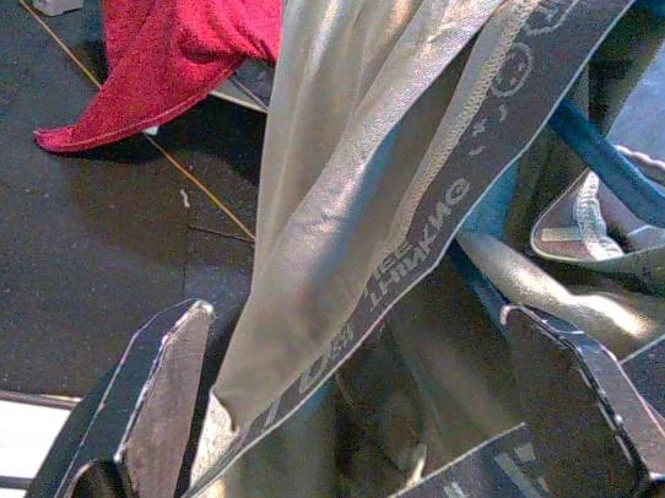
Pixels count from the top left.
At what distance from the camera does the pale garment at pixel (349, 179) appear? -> ~16.0 centimetres
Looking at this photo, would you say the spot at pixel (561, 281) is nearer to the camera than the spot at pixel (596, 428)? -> no
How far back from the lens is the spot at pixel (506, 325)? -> ~11.2 centimetres
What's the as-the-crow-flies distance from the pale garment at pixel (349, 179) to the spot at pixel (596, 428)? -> ~10.4 centimetres
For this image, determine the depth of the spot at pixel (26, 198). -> ~100.6 centimetres
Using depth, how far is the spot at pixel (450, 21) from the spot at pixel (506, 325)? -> ~9.4 centimetres
